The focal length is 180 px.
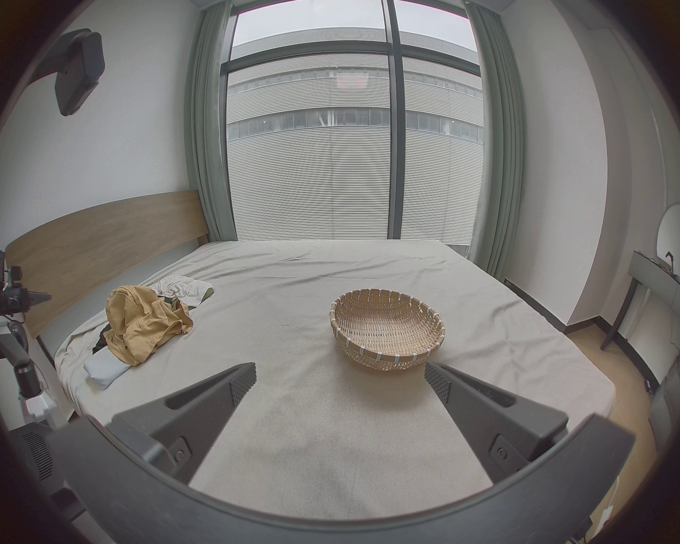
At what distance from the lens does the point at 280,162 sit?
4.236 feet

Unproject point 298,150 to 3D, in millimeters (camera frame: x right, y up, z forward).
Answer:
(-319, 957, 1255)

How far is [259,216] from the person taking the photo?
1459mm

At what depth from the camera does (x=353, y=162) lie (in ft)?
4.244

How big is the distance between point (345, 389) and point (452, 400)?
312 millimetres

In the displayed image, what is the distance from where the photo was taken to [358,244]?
1.246 meters

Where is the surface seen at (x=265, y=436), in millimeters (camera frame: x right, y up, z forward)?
(-127, -279, 235)

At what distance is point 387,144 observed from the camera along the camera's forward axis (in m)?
1.230

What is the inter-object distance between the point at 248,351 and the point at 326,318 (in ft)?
0.776

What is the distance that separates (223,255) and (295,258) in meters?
0.514

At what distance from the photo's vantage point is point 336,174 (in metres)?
1.332

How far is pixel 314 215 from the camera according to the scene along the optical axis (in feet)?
4.778

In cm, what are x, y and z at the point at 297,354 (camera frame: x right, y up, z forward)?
(-10.0, -19.6, 41.1)

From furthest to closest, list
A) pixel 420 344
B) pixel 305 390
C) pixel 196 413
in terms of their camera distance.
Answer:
1. pixel 420 344
2. pixel 305 390
3. pixel 196 413

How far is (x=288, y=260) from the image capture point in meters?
0.981

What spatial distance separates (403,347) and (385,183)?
4.311 ft

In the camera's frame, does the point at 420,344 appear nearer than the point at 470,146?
Yes

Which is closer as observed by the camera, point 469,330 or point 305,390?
point 305,390

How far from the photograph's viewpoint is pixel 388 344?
17.28 inches

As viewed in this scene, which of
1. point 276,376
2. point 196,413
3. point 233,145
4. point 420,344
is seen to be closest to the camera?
point 196,413

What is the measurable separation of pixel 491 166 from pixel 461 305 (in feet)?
4.149

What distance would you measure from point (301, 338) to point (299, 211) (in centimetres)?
121.3
